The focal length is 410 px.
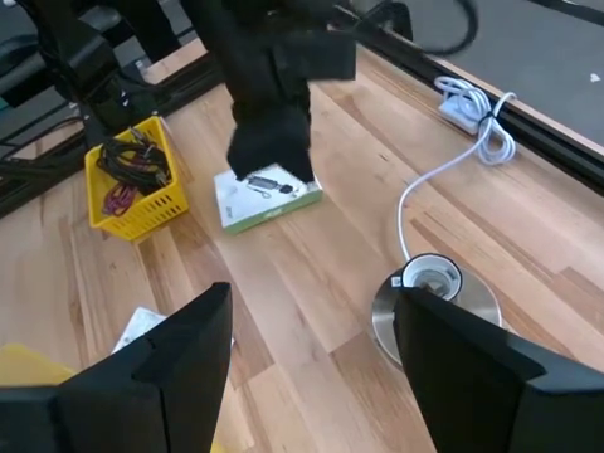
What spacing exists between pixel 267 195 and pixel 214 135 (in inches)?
7.02

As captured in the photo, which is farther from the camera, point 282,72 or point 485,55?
point 485,55

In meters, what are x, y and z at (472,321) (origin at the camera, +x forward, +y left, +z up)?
(0.081, -0.033, -0.019)

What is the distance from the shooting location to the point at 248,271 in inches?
16.89

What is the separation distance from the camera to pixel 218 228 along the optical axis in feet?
1.566

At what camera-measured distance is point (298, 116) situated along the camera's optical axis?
0.970ft

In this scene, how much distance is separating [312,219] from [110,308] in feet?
0.826

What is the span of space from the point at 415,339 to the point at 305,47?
284 mm

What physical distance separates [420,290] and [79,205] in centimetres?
59.7

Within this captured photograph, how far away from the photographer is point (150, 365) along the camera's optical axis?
6.2 cm

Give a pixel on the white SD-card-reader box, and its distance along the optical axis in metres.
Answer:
(269, 199), 0.458 metres

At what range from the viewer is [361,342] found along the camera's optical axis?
0.353 metres

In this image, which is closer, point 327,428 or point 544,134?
point 327,428

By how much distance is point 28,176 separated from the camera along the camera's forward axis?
60.6 cm

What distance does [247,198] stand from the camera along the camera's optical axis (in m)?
0.467

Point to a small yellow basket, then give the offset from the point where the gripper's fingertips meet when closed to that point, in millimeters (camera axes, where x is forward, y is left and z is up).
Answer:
[127, 215], offset (355, 208, 31)

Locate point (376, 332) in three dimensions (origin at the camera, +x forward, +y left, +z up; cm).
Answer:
(34.1, -6.1, -8.8)

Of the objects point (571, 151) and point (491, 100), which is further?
point (491, 100)

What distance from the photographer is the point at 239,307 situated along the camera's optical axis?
0.407 meters

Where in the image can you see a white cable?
[488, 125]

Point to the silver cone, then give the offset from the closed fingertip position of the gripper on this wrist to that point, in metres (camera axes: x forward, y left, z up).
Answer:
(477, 297), offset (0.221, -0.134, -0.037)
